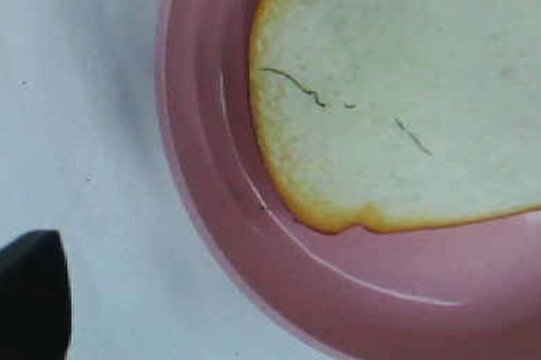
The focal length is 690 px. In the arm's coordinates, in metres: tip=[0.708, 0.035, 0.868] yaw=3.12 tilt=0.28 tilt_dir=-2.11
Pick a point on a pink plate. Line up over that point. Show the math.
Pink plate: pixel (443, 306)
Where the gripper would land: (256, 149)
Error right in the image ~ 0.071 m
Error up in the image ~ -0.061 m
Image right, in the arm's axes = (cos(yaw), sin(yaw)) = (cos(3.12), sin(3.12)) = (-1.000, 0.022)
Image up, in the arm's axes = (-sin(yaw), cos(yaw)) = (-0.022, -1.000)
Move = error right * image right + error up * image up = 0.071 * (-1.000, 0.022) + (-0.061) * (-0.022, -1.000) = (-0.070, 0.063) m
Target = tip + move = (0.708, 0.035) + (-0.070, 0.063) = (0.638, 0.098) m
Distance to move = sqrt((-0.070)**2 + 0.063**2) = 0.094 m
Lined up before moving (within 0.02 m)? 0.094 >= 0.02, so no
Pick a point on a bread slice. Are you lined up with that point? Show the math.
Bread slice: pixel (443, 72)
Where the gripper would land: (256, 149)
Error right in the image ~ 0.061 m
Error up in the image ~ 0.027 m
Image right, in the arm's axes = (cos(yaw), sin(yaw)) = (cos(3.12), sin(3.12)) = (-1.000, 0.022)
Image up, in the arm's axes = (-sin(yaw), cos(yaw)) = (-0.022, -1.000)
Move = error right * image right + error up * image up = 0.061 * (-1.000, 0.022) + 0.027 * (-0.022, -1.000) = (-0.062, -0.026) m
Target = tip + move = (0.708, 0.035) + (-0.062, -0.026) = (0.646, 0.009) m
Distance to move = sqrt((-0.062)**2 + (-0.026)**2) = 0.067 m
Lined up (within 0.02 m)? 0.067 >= 0.02, so no
